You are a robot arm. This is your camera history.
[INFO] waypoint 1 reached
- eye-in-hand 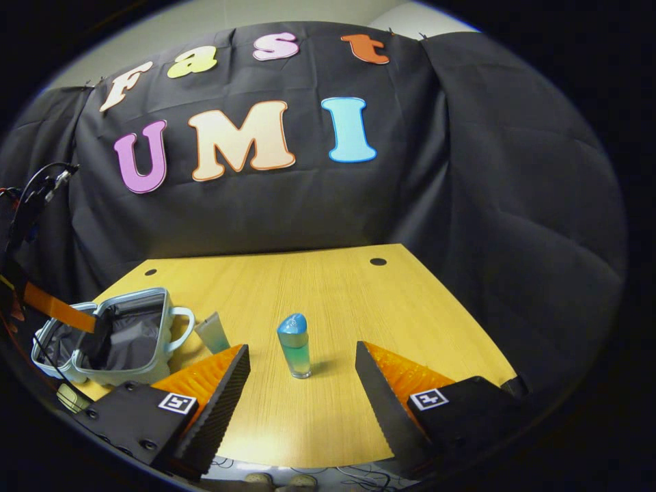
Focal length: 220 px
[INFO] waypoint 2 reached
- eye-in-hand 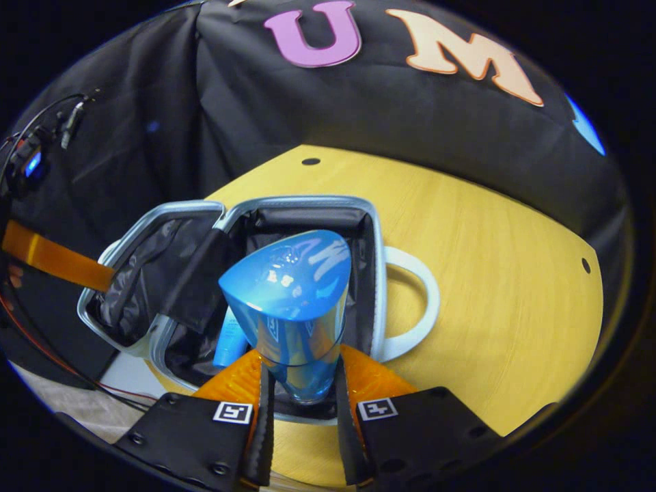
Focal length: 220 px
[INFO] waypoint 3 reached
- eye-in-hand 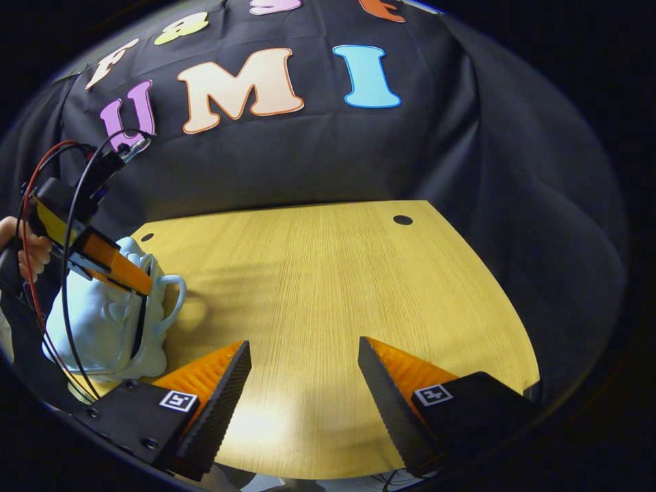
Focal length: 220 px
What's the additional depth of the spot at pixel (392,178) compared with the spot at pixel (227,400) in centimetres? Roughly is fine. Roughly 60 cm farther from the camera.
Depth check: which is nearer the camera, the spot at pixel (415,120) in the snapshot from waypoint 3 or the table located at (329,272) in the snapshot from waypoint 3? The table located at (329,272) in the snapshot from waypoint 3 is nearer.
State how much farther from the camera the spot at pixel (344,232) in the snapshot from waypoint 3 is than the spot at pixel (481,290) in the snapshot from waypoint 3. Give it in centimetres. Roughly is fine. About 21 cm.
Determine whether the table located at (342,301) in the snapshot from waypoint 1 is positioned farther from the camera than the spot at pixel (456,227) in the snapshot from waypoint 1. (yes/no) no
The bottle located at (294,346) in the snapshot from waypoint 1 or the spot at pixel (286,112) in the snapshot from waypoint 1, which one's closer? The bottle located at (294,346) in the snapshot from waypoint 1, by the look of it.
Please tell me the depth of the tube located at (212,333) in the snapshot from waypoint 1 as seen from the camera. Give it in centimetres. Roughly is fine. Depth: 28 cm.
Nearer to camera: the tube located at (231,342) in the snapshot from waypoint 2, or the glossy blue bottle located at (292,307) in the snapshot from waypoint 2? The glossy blue bottle, I think.
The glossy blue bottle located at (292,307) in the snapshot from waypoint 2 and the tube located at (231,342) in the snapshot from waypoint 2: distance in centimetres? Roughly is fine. About 20 cm.
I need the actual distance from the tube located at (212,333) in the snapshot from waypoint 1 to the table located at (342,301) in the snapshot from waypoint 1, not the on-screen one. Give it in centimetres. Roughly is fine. They're about 33 cm apart.
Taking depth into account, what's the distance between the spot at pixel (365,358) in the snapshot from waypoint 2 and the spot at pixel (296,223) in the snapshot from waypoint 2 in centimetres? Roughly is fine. Around 28 cm.
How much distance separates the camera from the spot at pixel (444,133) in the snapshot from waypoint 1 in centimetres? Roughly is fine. Estimated at 72 cm.
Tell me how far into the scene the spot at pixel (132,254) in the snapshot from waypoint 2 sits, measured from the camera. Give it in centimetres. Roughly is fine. 28 cm, roughly.
